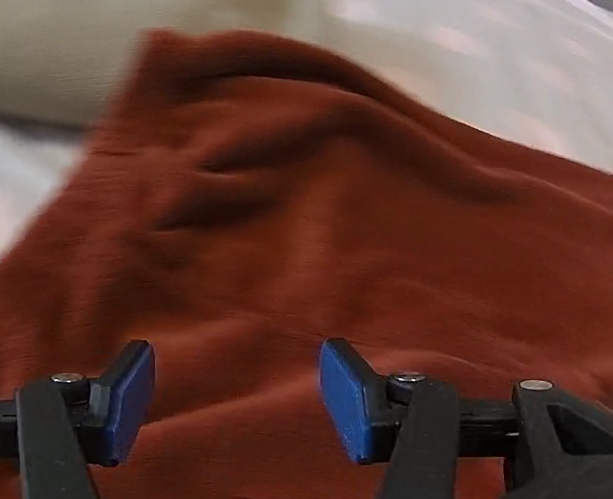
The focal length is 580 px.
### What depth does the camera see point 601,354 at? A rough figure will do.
The camera is 37 cm from point 601,354.

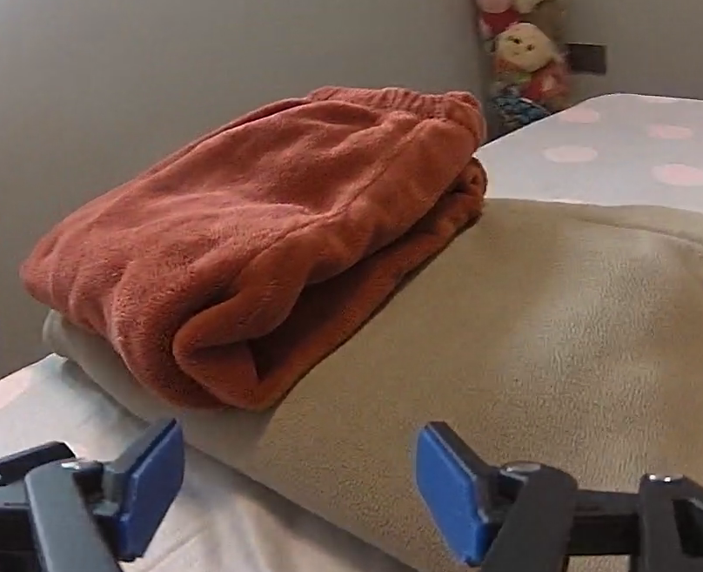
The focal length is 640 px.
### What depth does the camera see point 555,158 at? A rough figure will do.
The camera is 74 cm from point 555,158.

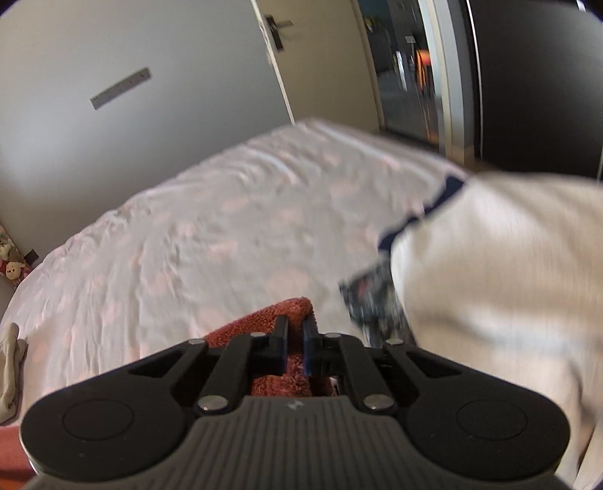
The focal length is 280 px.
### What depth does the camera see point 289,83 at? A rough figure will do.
The camera is 155 cm from point 289,83.

